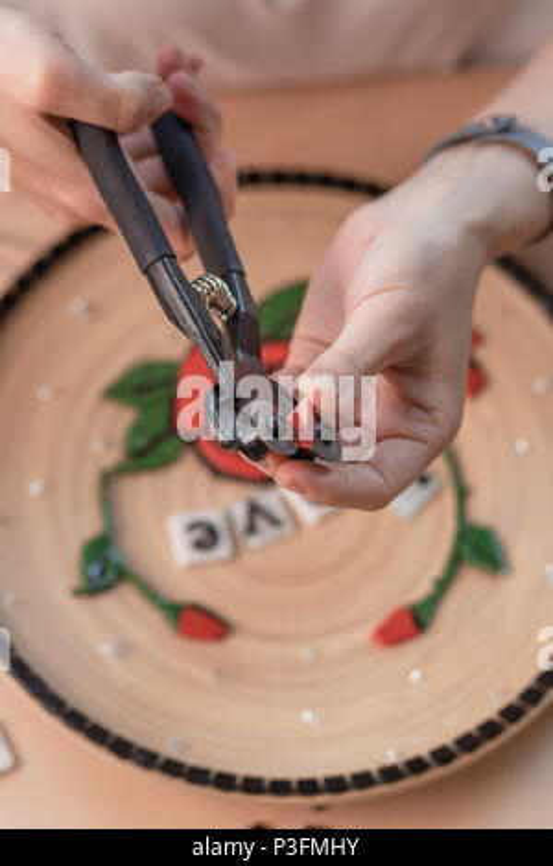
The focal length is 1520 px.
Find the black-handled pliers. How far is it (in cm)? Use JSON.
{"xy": [211, 293], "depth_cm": 61.9}
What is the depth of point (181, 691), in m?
0.705
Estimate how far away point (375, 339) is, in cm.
64.0
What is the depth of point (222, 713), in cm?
70.1
